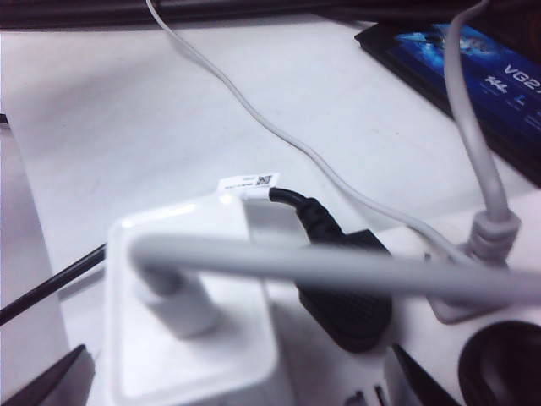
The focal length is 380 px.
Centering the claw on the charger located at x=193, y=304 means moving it 1 cm left and 3 cm up.
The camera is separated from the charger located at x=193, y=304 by 7 cm.
